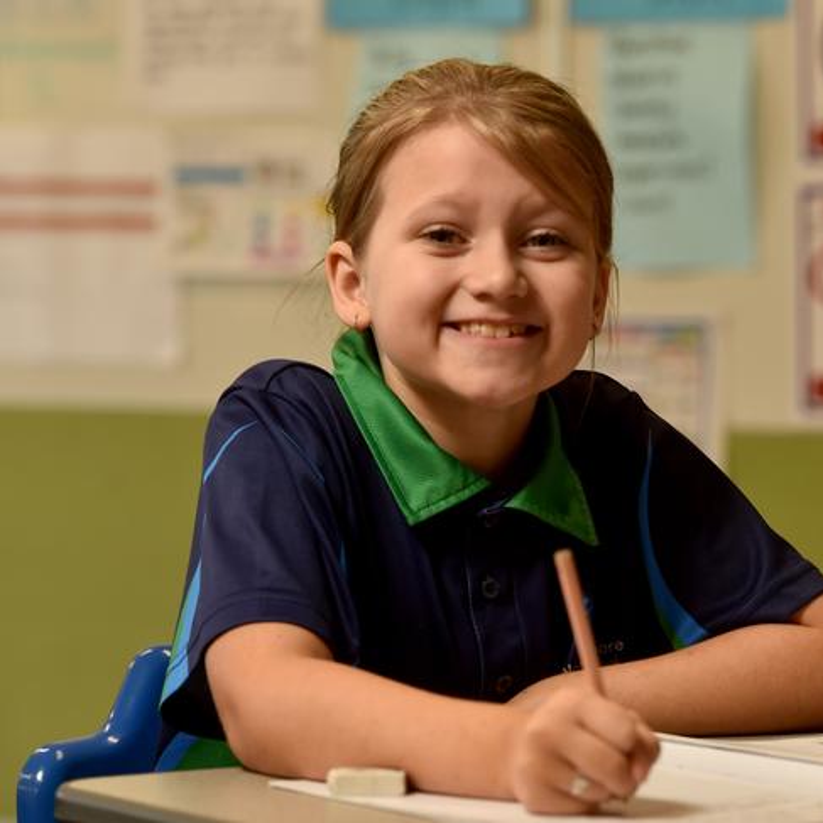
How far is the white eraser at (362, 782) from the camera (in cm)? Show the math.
Edges: (325, 781), (407, 783)
Physical span ≈ 4.7 cm
Span in pixels = √((407 - 325)² + (783 - 781)²) = 82 px
Focal length ≈ 3340 px
Depth = focal length · physical span / span in pixels = 3340 · 4.7 / 82 = 191.4 cm
